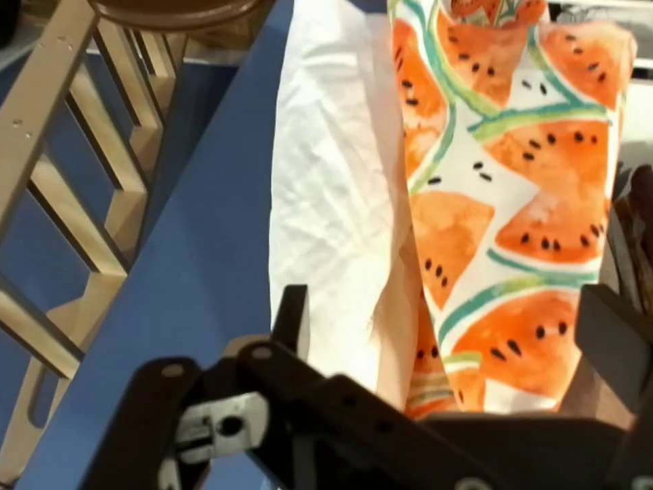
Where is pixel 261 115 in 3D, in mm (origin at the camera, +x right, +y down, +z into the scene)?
(-51, -103, 398)

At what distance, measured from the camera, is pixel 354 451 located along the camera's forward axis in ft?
0.266

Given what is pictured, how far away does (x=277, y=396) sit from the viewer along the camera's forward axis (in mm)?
100

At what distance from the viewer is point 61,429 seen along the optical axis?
281 millimetres

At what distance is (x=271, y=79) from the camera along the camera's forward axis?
42.2 centimetres

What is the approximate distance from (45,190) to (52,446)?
2.374 ft

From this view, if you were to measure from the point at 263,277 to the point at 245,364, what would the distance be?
0.210 meters

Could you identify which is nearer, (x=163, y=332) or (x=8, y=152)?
(x=163, y=332)

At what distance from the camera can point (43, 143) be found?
809 millimetres

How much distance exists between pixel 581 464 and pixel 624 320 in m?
0.062

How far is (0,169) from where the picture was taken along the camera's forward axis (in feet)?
2.537

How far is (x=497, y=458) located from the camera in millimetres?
85

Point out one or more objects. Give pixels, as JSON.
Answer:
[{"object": "printed sleeve", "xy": [522, 190]}]

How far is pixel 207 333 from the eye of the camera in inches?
12.03

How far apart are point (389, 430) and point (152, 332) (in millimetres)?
254

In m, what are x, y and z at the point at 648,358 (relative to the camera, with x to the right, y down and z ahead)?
(0.080, 0.028, 0.120)

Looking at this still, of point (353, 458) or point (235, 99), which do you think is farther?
point (235, 99)

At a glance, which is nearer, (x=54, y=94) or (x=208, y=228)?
(x=208, y=228)
